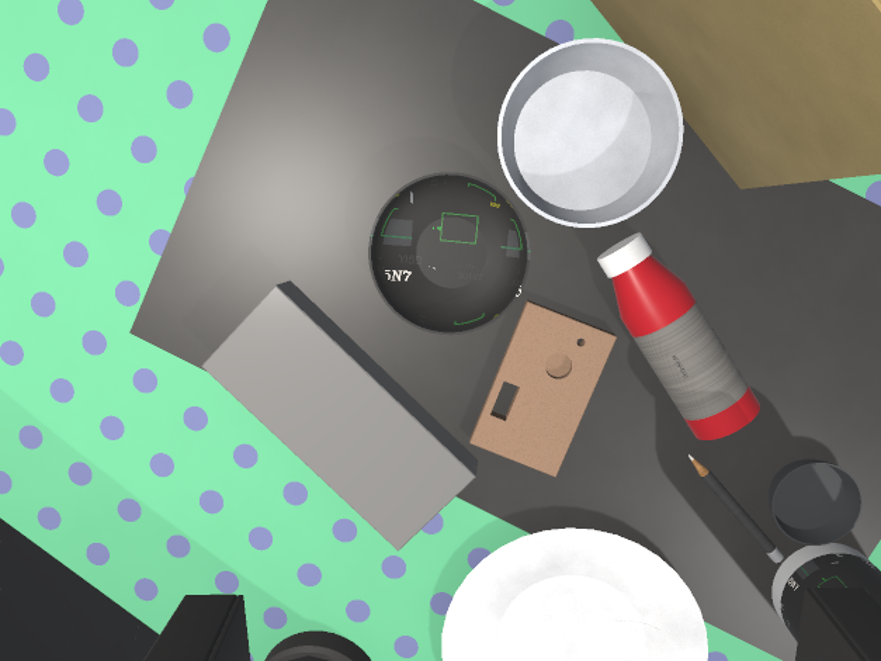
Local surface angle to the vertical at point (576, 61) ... 14°
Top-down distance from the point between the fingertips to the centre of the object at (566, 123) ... 116 millimetres
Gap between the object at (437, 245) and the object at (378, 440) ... 38 millimetres
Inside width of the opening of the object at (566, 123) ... 99 millimetres
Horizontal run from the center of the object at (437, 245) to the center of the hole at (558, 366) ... 99 millimetres
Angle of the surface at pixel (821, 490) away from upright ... 90°
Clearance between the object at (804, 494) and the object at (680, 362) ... 52 millimetres
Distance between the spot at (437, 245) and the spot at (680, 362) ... 165 millimetres
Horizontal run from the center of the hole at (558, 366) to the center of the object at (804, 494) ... 185 millimetres
